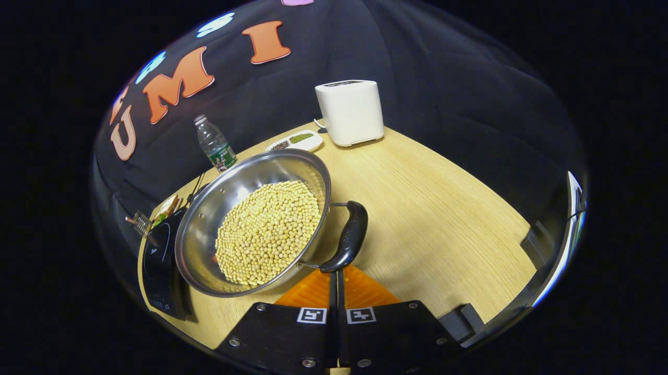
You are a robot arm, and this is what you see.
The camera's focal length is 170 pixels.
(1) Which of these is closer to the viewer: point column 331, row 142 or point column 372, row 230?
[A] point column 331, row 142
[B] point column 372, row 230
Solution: [B] point column 372, row 230
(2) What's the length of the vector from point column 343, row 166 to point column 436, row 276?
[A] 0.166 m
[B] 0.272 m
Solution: [B] 0.272 m
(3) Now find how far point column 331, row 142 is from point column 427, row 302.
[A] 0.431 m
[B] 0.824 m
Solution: [A] 0.431 m
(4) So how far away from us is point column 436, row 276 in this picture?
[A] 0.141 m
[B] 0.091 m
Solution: [A] 0.141 m
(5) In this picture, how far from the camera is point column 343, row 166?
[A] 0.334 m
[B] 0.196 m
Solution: [A] 0.334 m
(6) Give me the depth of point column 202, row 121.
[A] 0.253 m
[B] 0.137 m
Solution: [A] 0.253 m
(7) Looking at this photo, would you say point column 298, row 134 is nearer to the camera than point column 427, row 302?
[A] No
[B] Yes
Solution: [A] No
